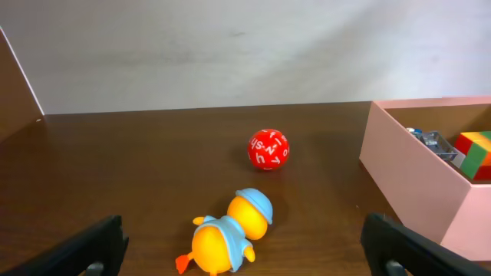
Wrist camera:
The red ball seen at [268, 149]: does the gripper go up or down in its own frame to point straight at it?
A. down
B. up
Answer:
A
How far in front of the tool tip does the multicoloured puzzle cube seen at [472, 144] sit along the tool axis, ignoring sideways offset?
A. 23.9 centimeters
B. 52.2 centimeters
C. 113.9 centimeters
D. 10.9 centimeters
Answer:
A
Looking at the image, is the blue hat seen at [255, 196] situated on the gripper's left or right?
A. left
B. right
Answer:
B
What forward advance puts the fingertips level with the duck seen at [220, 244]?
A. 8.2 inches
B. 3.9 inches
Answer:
B
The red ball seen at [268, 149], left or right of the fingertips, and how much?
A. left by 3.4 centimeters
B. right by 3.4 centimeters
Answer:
B
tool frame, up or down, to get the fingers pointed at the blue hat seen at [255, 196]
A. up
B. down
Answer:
B
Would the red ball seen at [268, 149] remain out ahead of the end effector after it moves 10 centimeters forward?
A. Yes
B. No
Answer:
A
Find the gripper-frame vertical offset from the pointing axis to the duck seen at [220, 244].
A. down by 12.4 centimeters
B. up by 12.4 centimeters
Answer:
A
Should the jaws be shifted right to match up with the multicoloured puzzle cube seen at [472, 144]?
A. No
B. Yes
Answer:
B
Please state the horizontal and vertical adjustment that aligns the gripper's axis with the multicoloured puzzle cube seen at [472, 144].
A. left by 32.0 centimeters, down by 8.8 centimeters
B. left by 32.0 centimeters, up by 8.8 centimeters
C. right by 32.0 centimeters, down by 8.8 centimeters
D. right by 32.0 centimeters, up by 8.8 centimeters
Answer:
C
